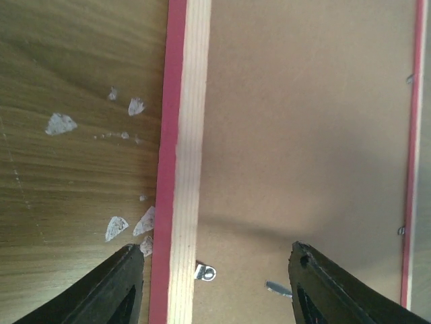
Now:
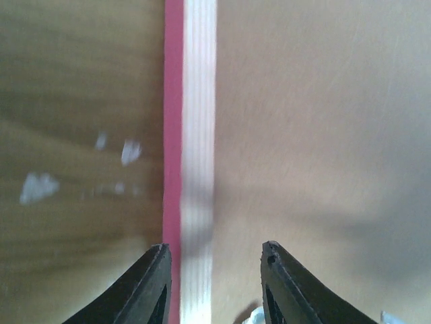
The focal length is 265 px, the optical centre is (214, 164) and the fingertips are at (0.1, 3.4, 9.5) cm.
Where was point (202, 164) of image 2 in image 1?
[194, 121]
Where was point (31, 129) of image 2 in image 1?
[59, 76]
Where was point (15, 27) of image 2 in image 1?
out of view
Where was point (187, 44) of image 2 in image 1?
[188, 26]
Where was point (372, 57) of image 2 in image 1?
[330, 59]
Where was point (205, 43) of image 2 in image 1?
[202, 26]
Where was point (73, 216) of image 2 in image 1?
[86, 153]
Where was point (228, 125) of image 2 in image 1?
[215, 94]
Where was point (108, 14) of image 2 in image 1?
out of view
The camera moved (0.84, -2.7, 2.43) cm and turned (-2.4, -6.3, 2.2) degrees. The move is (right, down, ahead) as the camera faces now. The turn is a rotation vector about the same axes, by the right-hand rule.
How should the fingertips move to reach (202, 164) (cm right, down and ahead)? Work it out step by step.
In image 1: (194, 121)
Lens distortion: small
Without the rotation = (194, 121) rotated by (2.4, 6.3, -2.2) degrees = (221, 110)
Shift in y = 110 - 164 = -54 px
Pixels from centre = 110 - 164 = -54 px
Depth = (focal length * move down - pixels from centre * move ahead) / shift = (265 * (-2.7) - (-54) * 2.43) / (-54) = (-715.5 - (-131.22)) / (-54) = -584.28 / (-54) = 10.8 cm
Right of the camera = (x - centre x) * depth / focal length = (202 - 214) * 10.8 / 265 = -0.5 cm
Down from the camera = (y - centre y) * depth / focal length = (164 - 164) * 10.8 / 265 = 0.0 cm
Offset = (right, down, depth) - fingertips = (-0.5, 0.0, 10.8) - (0.1, 3.4, 9.5) = (-0.6, -3.4, 1.3) cm
If I closed now, would that point be between the fingertips? no
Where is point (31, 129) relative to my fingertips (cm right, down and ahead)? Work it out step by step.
In image 1: (59, 76)
Lens distortion: small
Without the rotation = (59, 76) rotated by (2.4, 6.3, -2.2) degrees = (91, 74)
Shift in x = 91 - 31 = 60 px
Pixels from centre = 91 - 214 = -123 px
Depth = (focal length * move right - pixels from centre * move ahead) / shift = (265 * 0.84 - (-123) * 2.43) / 60 = (222.6 - (-298.89)) / 60 = 521.49 / 60 = 8.7 cm
Right of the camera = (x - centre x) * depth / focal length = (31 - 214) * 8.7 / 265 = -6.0 cm
Down from the camera = (y - centre y) * depth / focal length = (129 - 164) * 8.7 / 265 = -1.1 cm
Offset = (right, down, depth) - fingertips = (-6.0, -1.1, 8.7) - (0.1, 3.4, 9.5) = (-6.1, -4.5, -0.8) cm
If I closed now, would that point be between the fingertips? no
